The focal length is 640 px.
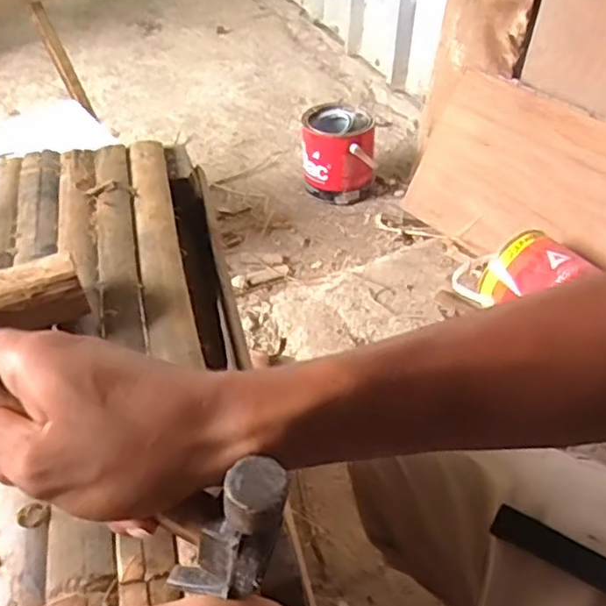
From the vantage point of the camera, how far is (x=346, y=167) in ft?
4.20

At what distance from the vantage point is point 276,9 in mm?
2036

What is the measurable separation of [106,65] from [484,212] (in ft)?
3.90

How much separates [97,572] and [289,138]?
1.31m

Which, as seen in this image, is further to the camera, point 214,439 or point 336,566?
point 336,566

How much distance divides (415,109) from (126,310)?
4.546 feet

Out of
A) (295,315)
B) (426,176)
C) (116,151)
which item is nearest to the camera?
(116,151)

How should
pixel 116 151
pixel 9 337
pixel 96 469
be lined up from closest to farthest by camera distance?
pixel 96 469
pixel 9 337
pixel 116 151

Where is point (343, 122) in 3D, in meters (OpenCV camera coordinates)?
(0.083, -0.370, 1.310)

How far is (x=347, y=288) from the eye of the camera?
1.09 meters

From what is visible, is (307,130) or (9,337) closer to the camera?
(9,337)

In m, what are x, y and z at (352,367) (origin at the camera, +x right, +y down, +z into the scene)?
(0.020, 0.026, 0.259)

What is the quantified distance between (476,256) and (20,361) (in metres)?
0.98

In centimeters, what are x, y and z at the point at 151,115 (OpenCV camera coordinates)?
(-37.5, -46.5, 159.7)

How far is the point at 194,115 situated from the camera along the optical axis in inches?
62.01

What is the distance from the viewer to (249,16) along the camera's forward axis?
2031mm

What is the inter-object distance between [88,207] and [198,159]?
102.2cm

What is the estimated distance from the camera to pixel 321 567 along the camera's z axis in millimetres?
751

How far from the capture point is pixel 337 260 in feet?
3.92

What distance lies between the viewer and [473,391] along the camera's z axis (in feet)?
0.88

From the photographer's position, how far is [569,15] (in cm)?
101.9

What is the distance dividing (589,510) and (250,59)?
1616mm

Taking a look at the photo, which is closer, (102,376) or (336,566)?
(102,376)
